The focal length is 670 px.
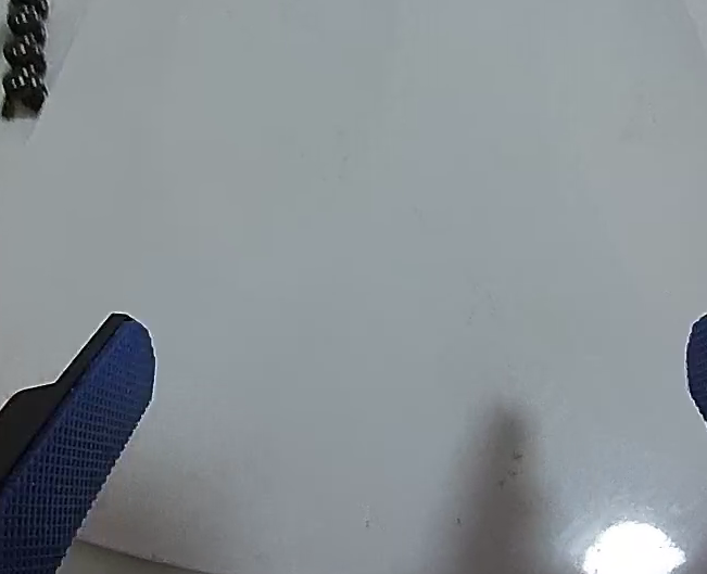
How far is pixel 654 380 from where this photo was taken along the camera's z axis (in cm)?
16.4

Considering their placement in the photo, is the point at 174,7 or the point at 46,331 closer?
the point at 46,331

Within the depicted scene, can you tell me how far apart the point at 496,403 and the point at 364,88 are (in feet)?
0.34

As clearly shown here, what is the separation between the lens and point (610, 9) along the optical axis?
21.7cm

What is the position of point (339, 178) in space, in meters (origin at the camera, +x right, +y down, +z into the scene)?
(-0.004, -0.031, 0.189)

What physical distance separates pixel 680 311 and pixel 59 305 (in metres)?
0.17

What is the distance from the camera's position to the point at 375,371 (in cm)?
16.7

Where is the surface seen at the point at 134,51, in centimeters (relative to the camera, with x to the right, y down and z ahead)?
(-7.6, -7.6, 20.8)

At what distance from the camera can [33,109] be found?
19.6 centimetres

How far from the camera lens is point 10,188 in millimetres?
186

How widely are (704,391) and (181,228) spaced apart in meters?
0.14

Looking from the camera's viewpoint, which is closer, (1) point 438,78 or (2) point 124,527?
(2) point 124,527

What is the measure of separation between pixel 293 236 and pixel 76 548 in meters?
0.10

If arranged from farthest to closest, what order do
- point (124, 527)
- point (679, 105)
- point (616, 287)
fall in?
point (679, 105) > point (616, 287) > point (124, 527)

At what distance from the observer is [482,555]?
0.486ft

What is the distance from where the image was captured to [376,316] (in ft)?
0.57

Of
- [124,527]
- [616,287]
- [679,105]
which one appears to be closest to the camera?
[124,527]

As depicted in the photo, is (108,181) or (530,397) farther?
(108,181)

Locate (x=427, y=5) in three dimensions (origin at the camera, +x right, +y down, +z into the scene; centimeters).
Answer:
(2.5, -9.7, 21.6)

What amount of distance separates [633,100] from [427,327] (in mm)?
106

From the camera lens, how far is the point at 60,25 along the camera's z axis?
0.21 metres

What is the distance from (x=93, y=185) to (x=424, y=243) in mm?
98

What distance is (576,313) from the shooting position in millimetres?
173
